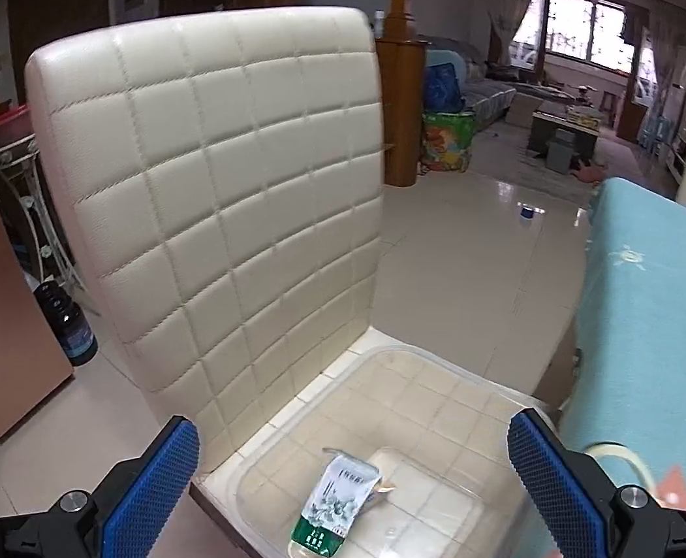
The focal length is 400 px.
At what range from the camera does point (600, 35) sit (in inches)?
153.94

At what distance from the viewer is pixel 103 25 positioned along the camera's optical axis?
2.71 meters

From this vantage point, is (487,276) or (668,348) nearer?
(668,348)

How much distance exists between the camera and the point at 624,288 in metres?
0.29

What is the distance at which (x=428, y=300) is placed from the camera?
1492mm

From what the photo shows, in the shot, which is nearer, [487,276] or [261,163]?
[261,163]

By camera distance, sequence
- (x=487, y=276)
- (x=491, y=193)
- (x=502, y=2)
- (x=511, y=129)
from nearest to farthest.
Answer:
(x=487, y=276)
(x=491, y=193)
(x=511, y=129)
(x=502, y=2)

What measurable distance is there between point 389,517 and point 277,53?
51.8 cm

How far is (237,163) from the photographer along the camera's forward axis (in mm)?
353

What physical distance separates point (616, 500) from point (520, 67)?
6.12m

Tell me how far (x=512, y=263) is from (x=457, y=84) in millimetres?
1480

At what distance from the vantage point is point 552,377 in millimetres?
686

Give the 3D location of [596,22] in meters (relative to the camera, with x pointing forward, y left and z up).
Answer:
(3.840, -3.404, 3.595)

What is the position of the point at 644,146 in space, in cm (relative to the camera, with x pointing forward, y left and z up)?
(398.8, -394.5, 182.7)

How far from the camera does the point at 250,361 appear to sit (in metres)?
0.45

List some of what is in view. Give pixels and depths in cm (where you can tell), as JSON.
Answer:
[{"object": "cream quilted chair", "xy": [223, 174], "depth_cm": 34.3}, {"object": "white-and-green milk carton", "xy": [337, 507], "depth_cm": 37.6}, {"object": "clear plastic bin", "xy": [474, 383]}]

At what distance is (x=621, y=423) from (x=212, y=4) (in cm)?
365.1

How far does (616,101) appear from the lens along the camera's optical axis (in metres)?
4.25
